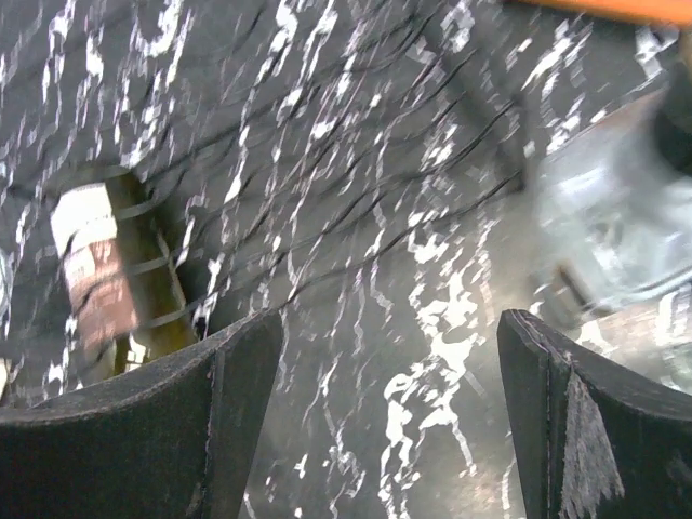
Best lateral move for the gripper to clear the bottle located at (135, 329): right.
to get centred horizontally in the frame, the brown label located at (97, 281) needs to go right.
